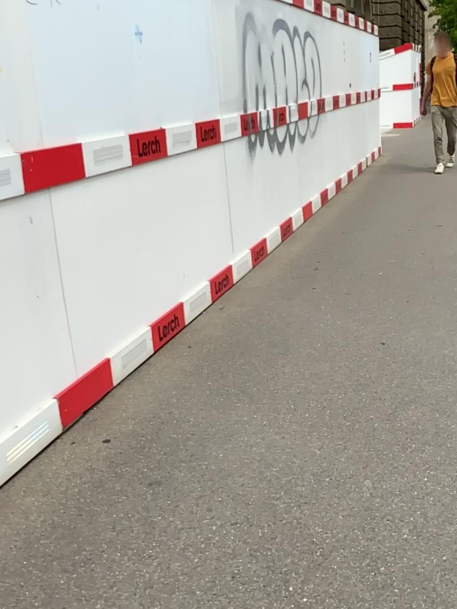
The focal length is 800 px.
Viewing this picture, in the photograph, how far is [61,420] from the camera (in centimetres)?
332

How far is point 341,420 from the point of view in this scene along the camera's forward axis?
3276 millimetres

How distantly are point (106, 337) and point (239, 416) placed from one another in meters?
0.79

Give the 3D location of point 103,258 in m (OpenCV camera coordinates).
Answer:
(-0.57, -0.21, 3.74)

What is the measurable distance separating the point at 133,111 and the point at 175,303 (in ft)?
3.58

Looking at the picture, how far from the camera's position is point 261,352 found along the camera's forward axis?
13.6 ft

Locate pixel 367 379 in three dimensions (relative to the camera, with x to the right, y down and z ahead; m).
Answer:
(0.65, 0.35, 3.71)

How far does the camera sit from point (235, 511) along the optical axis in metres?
2.62

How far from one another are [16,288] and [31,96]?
740 mm

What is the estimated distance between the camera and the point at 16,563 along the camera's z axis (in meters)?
2.40

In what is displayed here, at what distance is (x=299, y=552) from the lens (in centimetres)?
236

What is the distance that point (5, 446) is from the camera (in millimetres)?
2934

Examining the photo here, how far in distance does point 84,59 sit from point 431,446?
2.20 metres

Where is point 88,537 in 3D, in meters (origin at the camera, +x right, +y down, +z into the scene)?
(-0.44, 0.74, 2.52)

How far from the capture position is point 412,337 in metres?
4.23

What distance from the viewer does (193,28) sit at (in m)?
4.87
